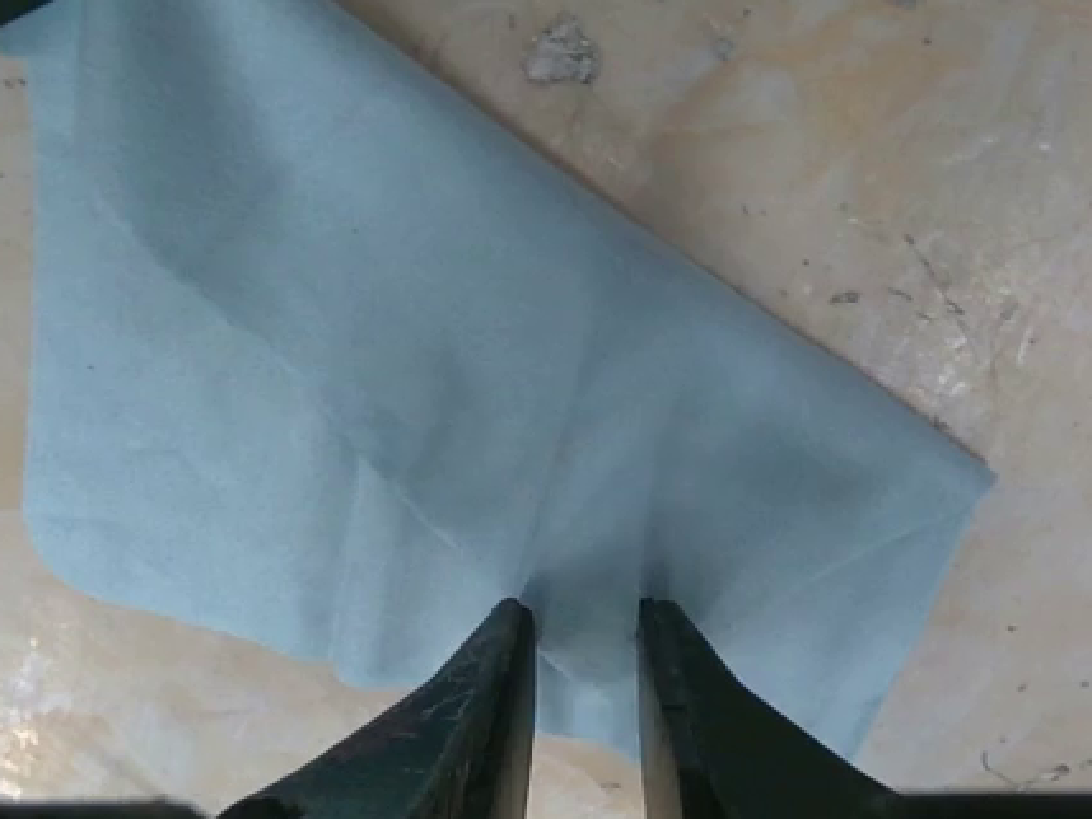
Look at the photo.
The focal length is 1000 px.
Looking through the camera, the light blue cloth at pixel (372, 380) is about 13.9 cm away.
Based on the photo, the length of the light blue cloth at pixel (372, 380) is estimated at 14.0 cm.
